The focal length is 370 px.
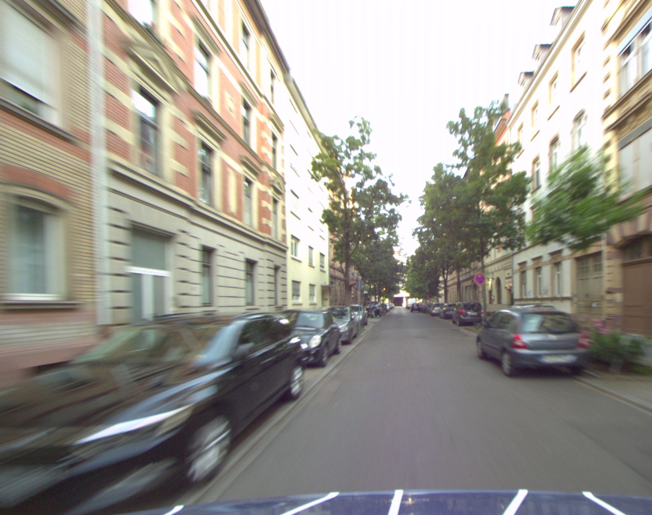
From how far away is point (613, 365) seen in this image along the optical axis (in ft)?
21.2

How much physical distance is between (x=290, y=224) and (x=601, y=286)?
1706cm

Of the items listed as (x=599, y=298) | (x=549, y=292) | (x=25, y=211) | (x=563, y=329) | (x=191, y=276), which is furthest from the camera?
(x=549, y=292)

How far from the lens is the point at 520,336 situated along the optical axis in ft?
21.1

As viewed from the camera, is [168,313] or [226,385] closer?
[226,385]

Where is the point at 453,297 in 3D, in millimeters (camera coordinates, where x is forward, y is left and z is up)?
(54110, -19978, -6180)

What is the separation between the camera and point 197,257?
42.7 feet

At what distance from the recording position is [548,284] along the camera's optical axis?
18.5 m

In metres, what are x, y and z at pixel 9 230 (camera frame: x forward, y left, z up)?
(8.15, 5.60, 0.37)

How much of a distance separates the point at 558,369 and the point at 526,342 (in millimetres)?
747

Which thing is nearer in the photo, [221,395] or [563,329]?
[221,395]

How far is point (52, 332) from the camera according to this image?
8.00 metres

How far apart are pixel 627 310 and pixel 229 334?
1438cm

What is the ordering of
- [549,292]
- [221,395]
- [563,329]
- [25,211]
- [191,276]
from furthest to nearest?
[549,292] → [191,276] → [25,211] → [563,329] → [221,395]

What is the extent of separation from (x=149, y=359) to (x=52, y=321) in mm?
3992

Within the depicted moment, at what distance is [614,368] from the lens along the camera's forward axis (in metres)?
6.22

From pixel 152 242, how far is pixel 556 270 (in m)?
18.4

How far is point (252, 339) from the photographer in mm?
5053

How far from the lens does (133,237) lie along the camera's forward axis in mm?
10512

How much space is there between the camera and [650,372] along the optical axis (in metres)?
6.35

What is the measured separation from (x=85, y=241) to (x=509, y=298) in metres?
26.0

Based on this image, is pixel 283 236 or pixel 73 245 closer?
pixel 73 245

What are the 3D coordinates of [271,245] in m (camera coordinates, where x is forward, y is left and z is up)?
(19.18, 2.42, 0.48)
